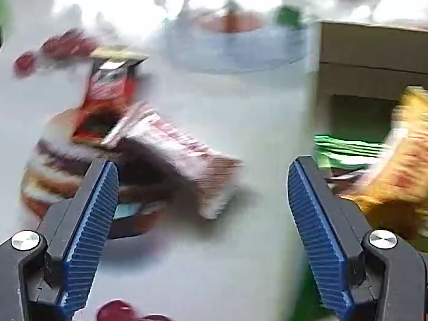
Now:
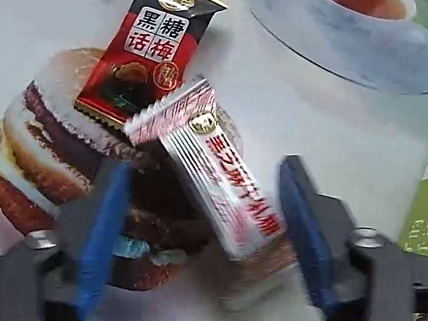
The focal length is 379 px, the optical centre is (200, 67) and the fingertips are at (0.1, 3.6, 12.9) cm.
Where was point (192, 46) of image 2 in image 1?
[132, 83]
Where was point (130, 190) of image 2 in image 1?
[117, 176]
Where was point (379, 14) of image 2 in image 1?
[249, 29]
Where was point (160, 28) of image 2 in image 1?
[110, 78]
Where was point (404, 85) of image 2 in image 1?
[275, 62]
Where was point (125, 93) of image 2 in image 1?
[100, 122]
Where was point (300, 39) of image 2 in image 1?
[199, 62]
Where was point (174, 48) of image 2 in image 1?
[122, 86]
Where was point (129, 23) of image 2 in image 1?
[90, 84]
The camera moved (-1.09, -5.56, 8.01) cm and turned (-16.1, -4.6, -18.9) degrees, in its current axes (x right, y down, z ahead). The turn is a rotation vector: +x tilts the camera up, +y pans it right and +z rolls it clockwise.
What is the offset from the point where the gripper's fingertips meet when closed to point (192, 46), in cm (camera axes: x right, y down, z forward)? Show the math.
Same point in image 1: (132, 83)
Lens distortion: small
With the camera's turn undone = (132, 83) rotated by (16.1, 4.6, 18.9) degrees = (177, -42)
Parallax in y = -42 - 46 = -88 px
Pixels from centre = -42 - 67 = -109 px
Depth = (focal length * move down - pixels from centre * move ahead) / parallax = (379 * (-5.56) - (-109) * 8.01) / (-88) = (-2107.24 - (-873.09)) / (-88) = -1234.15 / (-88) = 14.0 cm
Right of the camera = (x - centre x) * depth / focal length = (192 - 200) * 14.0 / 379 = -0.3 cm
Down from the camera = (y - centre y) * depth / focal length = (46 - 67) * 14.0 / 379 = -0.8 cm
From the fingertips = (right, down, depth) - fingertips = (-0.3, -0.8, 14.0) - (0.1, 3.6, 12.9) = (-0.4, -4.4, 1.1) cm
Would the fingertips close on that exact spot? no
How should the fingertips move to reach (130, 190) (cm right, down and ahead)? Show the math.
Same point in image 1: (117, 176)
Lens distortion: small
With the camera's turn undone = (117, 176) rotated by (16.1, 4.6, 18.9) degrees = (138, 42)
Parallax in y = 42 - 190 = -148 px
Pixels from centre = 42 - 67 = -25 px
Depth = (focal length * move down - pixels from centre * move ahead) / parallax = (379 * (-5.56) - (-25) * 8.01) / (-148) = (-2107.24 - (-200.25)) / (-148) = -1906.99 / (-148) = 12.9 cm
Right of the camera: about -2.5 cm
Down from the camera: about 4.4 cm
From the fingertips = (right, down, depth) - fingertips = (-2.5, 4.4, 12.9) - (0.1, 3.6, 12.9) = (-2.6, 0.8, 0.0) cm
Would the fingertips close on that exact spot? maybe
